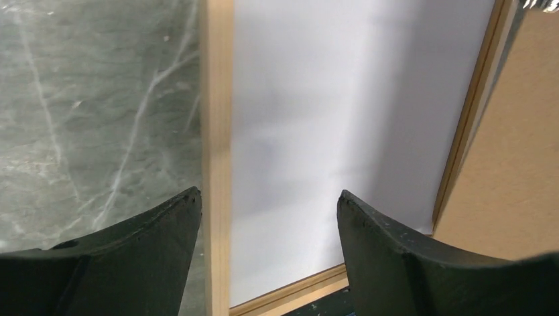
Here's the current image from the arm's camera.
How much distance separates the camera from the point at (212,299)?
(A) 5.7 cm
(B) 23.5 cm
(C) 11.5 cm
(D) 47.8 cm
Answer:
B
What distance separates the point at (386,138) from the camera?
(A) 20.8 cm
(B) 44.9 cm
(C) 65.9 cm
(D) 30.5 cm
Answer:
D
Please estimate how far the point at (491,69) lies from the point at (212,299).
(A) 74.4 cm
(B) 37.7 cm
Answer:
B
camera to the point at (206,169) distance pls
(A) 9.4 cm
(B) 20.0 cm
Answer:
B
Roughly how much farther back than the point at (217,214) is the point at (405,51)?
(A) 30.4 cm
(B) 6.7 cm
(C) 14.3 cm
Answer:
B
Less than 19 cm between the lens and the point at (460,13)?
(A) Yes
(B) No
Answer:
B
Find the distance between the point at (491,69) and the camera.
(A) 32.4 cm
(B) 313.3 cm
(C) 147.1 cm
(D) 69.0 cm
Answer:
A
